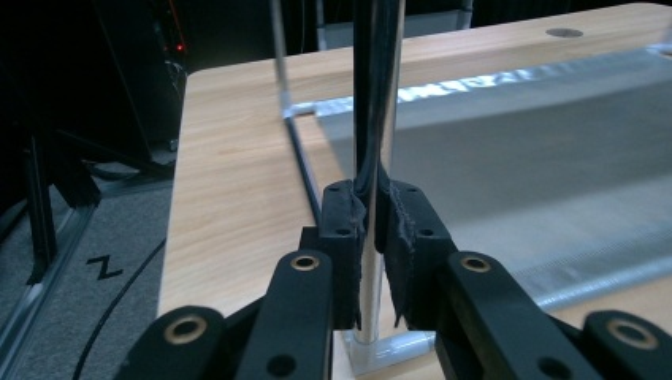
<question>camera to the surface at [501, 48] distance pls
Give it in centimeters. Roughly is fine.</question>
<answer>The surface at [501, 48] sits about 48 centimeters away.</answer>
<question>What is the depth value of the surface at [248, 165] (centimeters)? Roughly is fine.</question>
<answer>I'd estimate 29 centimeters.</answer>
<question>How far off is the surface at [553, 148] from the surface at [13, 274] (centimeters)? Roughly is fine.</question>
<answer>It comes to 138 centimeters.</answer>
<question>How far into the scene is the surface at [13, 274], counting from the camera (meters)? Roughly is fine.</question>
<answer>1.01 meters or so.</answer>
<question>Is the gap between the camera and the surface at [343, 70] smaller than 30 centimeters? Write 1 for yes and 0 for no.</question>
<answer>0</answer>
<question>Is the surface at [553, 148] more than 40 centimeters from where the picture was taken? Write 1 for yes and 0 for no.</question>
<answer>0</answer>
